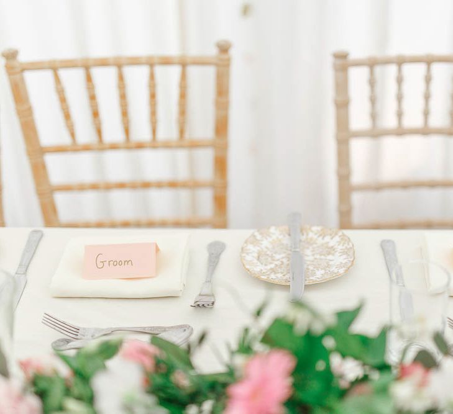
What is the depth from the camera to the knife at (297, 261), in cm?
108.8
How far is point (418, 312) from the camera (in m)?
0.865
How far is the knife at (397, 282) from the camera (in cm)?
97.4
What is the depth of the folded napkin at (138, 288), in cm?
111.9
